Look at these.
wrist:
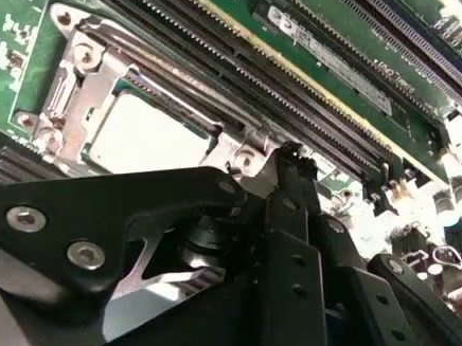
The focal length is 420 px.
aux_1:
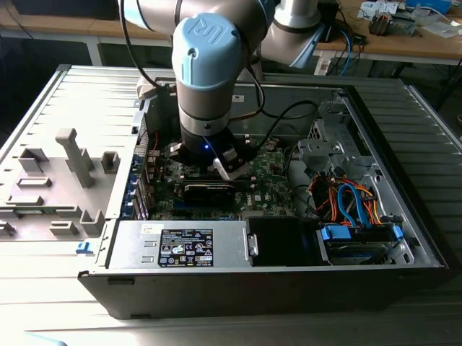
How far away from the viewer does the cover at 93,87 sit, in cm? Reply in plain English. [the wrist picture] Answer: The cover at 93,87 sits 15.8 centimetres from the camera.
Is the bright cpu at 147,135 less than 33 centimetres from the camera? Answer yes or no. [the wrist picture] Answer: Yes.
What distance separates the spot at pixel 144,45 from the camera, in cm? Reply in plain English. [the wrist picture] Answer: The range from the camera to the spot at pixel 144,45 is 15.0 centimetres.
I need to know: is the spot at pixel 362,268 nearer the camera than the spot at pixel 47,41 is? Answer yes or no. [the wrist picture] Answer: Yes.
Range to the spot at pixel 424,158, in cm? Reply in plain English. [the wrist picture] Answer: The spot at pixel 424,158 has a depth from the camera of 12.4 centimetres.
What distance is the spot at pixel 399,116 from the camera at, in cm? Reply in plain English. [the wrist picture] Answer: From the lens, the spot at pixel 399,116 is about 12.9 centimetres away.
